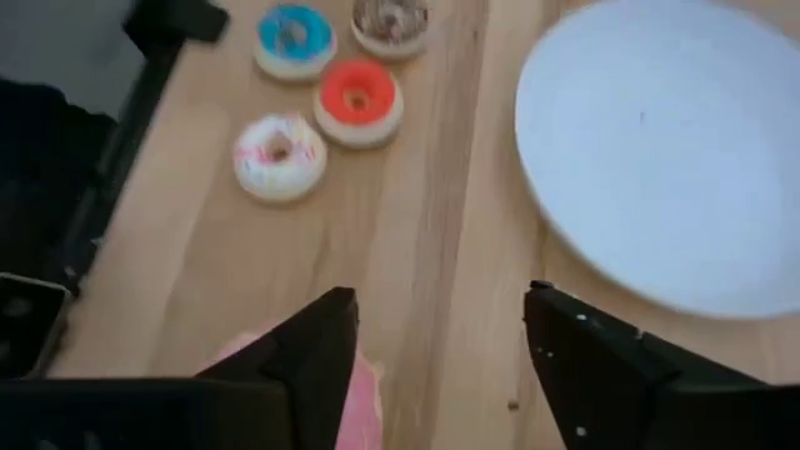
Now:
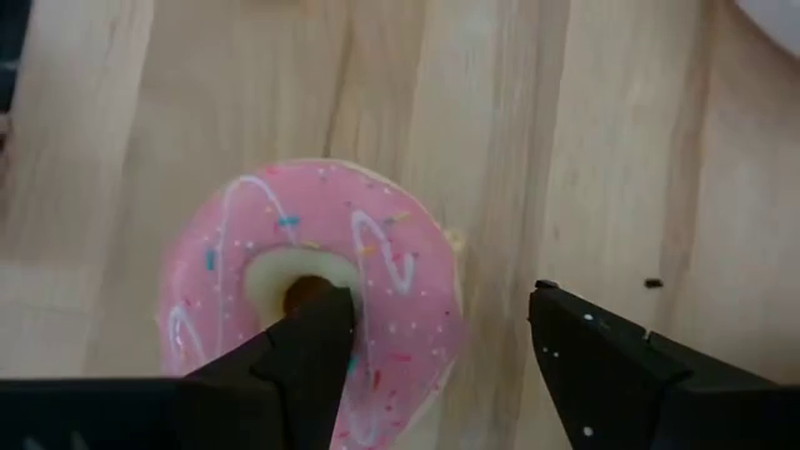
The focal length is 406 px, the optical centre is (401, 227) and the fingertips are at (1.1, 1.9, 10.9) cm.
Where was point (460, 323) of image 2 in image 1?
[381, 433]
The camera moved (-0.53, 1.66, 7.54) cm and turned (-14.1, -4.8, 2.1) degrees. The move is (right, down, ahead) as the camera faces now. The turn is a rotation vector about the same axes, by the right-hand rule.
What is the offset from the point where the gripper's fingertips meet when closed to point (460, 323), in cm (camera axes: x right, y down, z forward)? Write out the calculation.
Same point in image 1: (381, 433)
Lens distortion: small
With the camera's turn undone = (381, 433) rotated by (14.1, 4.8, -2.1) degrees = (421, 319)
Shift in x = 421 - 460 = -39 px
Pixels from centre = 421 - 401 = 20 px
Depth = (focal length * move right - pixels from centre * move ahead) / shift = (406 * (-0.53) - 20 * 7.54) / (-39) = (-215.18 - 150.8) / (-39) = -365.98 / (-39) = 9.4 cm
Right of the camera = (x - centre x) * depth / focal length = (460 - 401) * 9.4 / 406 = 1.4 cm
Down from the camera = (y - centre y) * depth / focal length = (323 - 227) * 9.4 / 406 = 2.2 cm
From the fingertips = (right, down, depth) - fingertips = (1.4, 2.2, 9.4) - (1.1, 1.9, 10.9) = (0.3, 0.3, -1.5) cm
Between the fingers? yes
